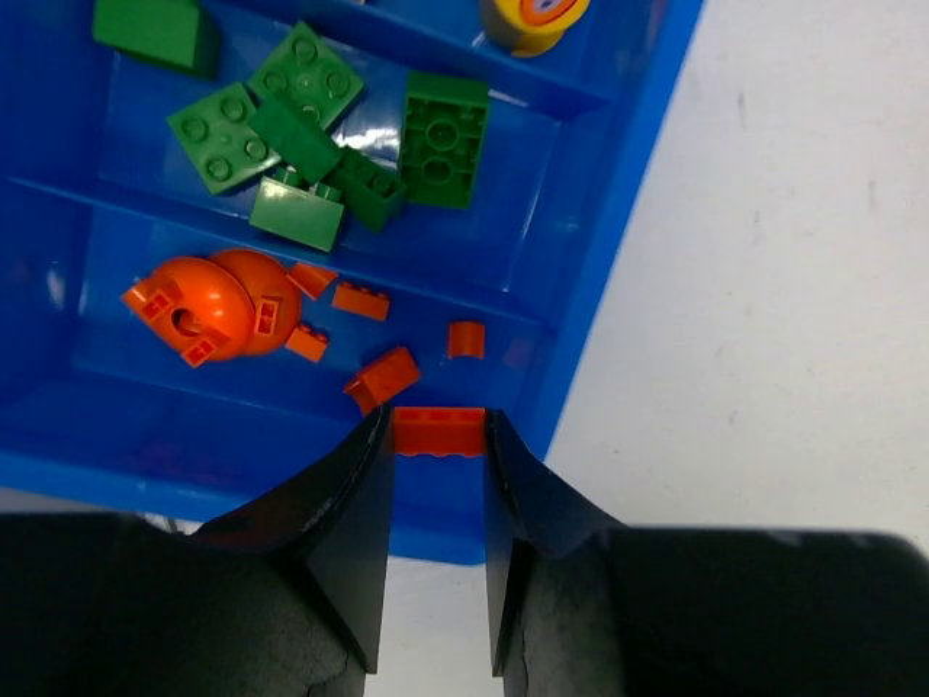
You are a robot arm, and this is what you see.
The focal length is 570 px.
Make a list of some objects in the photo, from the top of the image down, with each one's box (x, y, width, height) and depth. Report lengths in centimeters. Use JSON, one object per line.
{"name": "blue plastic bin", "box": [0, 0, 700, 563], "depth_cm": 23.0}
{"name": "green lego brick", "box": [93, 0, 129, 78], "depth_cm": 19.2}
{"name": "green lego brick", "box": [248, 22, 116, 109], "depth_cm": 21.1}
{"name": "green lego brick", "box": [399, 71, 90, 138], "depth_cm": 21.8}
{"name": "green lego brick", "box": [168, 83, 112, 112], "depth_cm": 21.2}
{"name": "green lego brick", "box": [248, 94, 95, 89], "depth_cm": 20.5}
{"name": "green lego brick", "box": [327, 147, 79, 85], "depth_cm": 22.3}
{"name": "green lego brick", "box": [250, 170, 94, 81], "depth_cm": 21.1}
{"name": "orange ball", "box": [210, 248, 92, 108], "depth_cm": 23.7}

